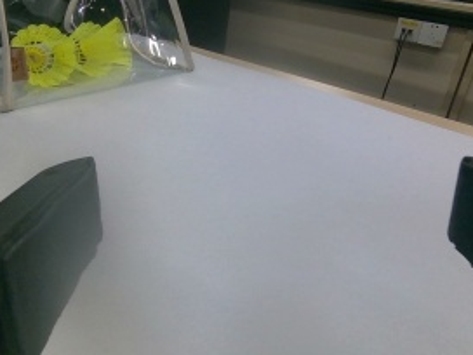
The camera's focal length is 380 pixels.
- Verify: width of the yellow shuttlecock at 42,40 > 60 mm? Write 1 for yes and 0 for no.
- 0
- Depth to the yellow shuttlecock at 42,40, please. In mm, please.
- 372 mm
